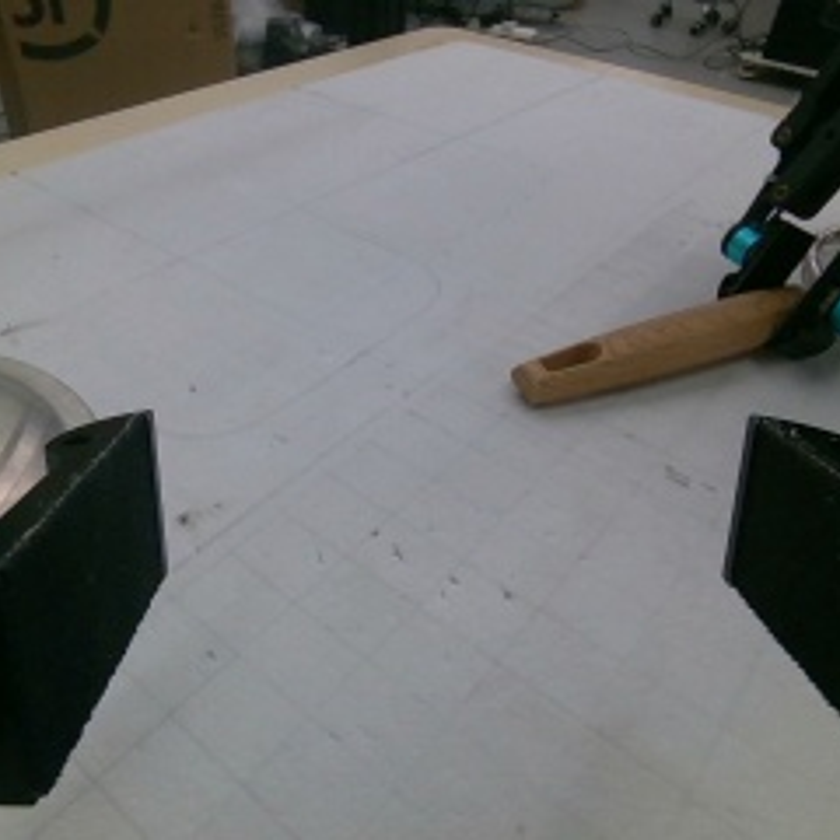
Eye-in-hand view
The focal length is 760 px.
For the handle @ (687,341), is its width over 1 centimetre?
yep
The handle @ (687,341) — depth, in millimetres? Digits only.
266
